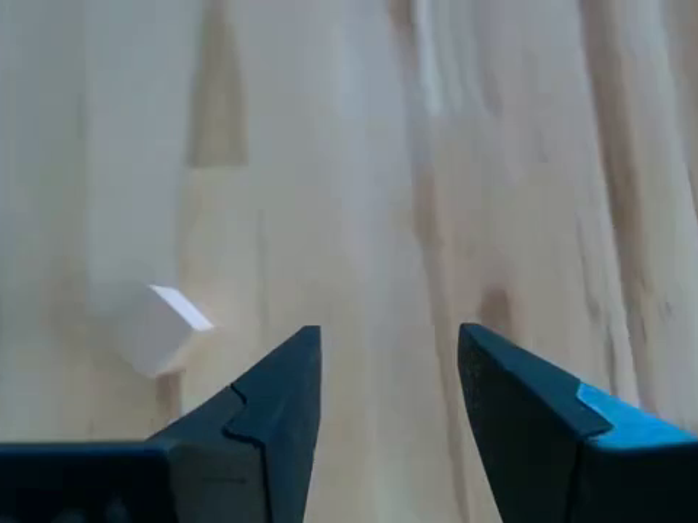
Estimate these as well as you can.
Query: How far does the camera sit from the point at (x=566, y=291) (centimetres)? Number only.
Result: 23.7
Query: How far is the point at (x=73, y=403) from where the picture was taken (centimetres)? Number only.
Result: 22.8
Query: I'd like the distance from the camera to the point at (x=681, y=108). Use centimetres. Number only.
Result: 25.0
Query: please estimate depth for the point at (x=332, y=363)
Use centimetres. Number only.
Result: 23.1
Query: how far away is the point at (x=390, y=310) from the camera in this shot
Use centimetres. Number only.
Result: 23.5
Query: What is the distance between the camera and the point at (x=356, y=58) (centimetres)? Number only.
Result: 25.3
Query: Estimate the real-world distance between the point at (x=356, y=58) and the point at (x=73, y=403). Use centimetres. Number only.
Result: 22.6
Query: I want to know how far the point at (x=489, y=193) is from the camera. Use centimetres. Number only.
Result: 24.3
